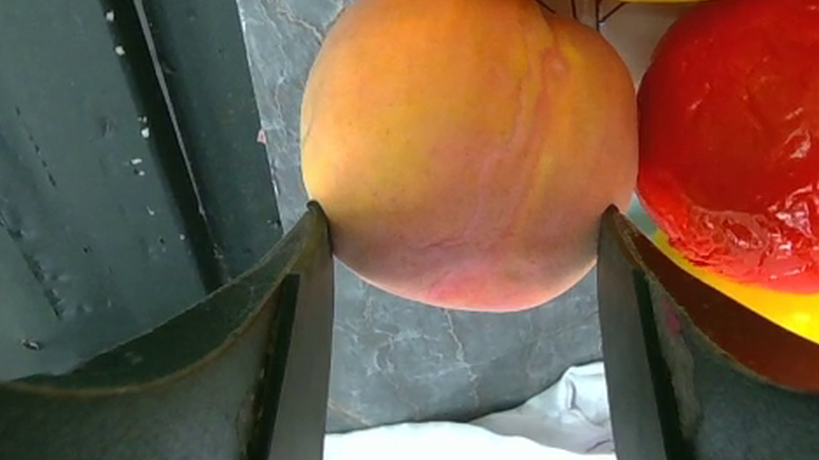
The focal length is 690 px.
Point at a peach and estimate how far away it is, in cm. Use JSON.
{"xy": [468, 139], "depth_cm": 13.1}
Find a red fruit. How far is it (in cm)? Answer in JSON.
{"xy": [800, 130], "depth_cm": 13.3}
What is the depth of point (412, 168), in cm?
13.0
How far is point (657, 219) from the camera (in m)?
0.163
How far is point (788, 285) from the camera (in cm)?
14.9
